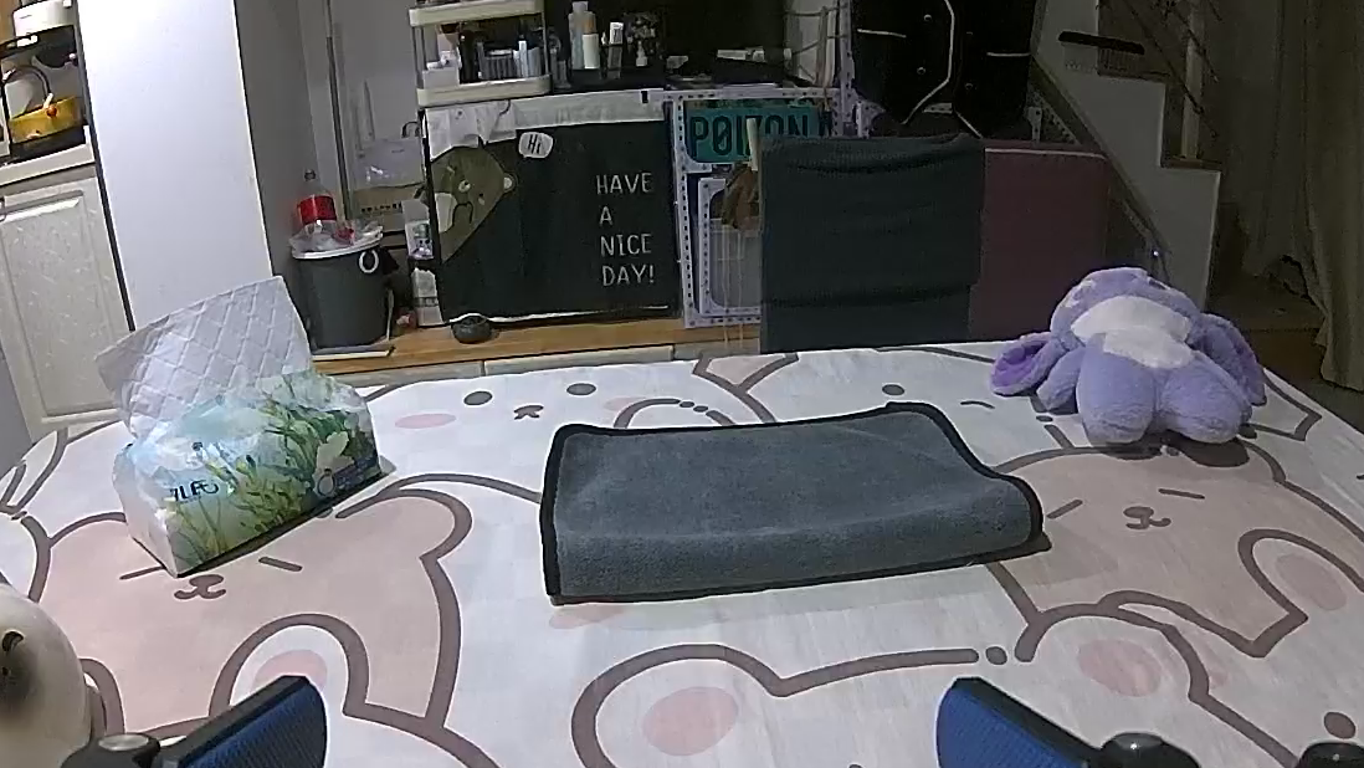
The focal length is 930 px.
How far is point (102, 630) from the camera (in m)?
0.498
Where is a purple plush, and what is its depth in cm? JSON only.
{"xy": [1138, 372], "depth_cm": 61.3}
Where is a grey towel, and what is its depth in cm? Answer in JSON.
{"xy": [790, 502], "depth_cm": 57.2}
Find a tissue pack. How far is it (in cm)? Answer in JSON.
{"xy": [244, 459], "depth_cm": 55.8}
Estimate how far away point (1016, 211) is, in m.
1.951
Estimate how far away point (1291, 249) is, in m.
2.632
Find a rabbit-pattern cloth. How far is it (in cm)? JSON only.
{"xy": [511, 682], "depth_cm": 45.6}
